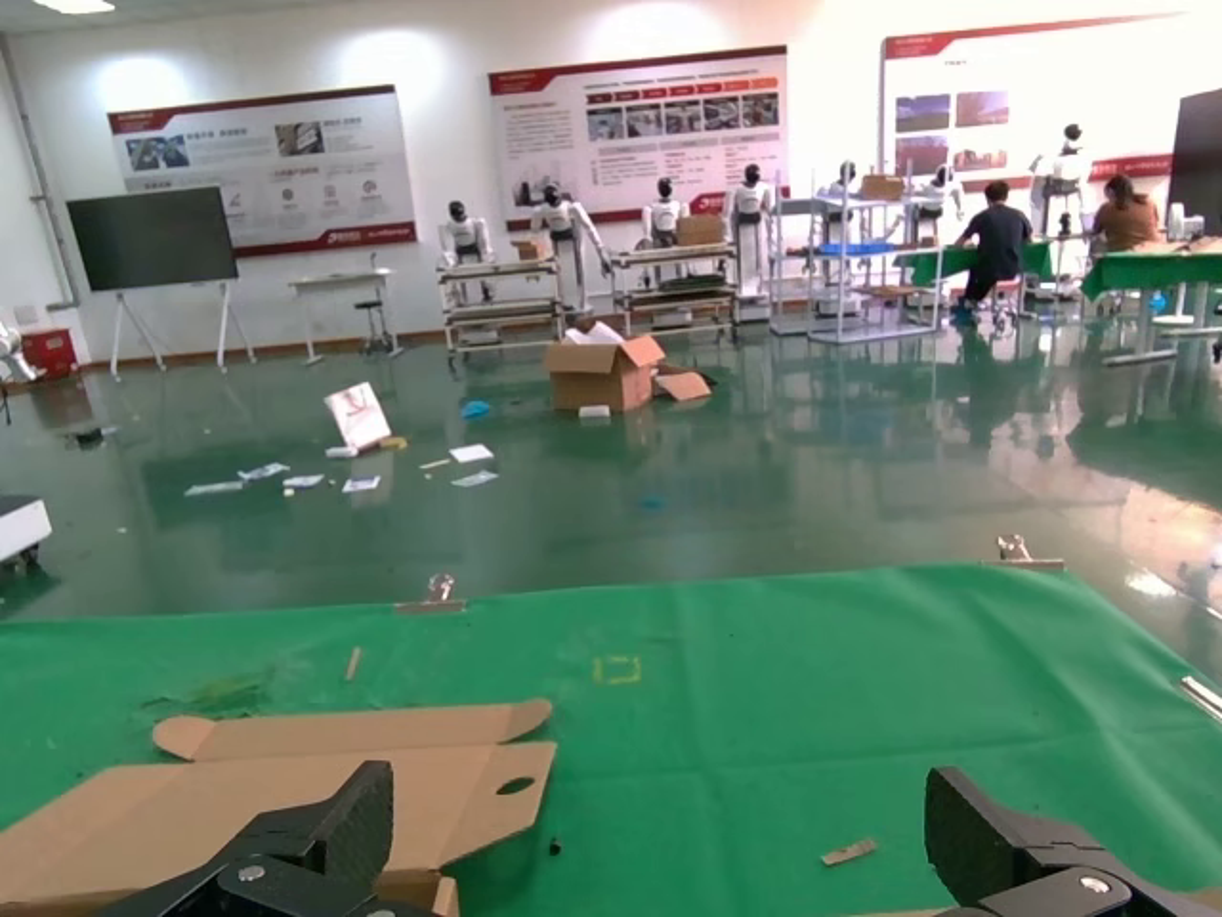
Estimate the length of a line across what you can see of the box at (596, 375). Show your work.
Actual size ≈ 60.8 cm
Edge pixels: (553, 378), (650, 373)
Apparent size = sqrt((650 - 553)^2 + (378 - 373)^2) = 97 px
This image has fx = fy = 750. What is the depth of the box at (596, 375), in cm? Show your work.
Depth = focal length * actual size / apparent size = 750 * 60.8 / 97 = 470.1 cm
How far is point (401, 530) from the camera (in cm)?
320.7
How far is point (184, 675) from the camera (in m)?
0.67
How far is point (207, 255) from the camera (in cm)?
608.3
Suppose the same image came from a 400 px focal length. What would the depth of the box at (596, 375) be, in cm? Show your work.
Depth = focal length * actual size / apparent size = 400 * 60.8 / 97 = 250.7 cm
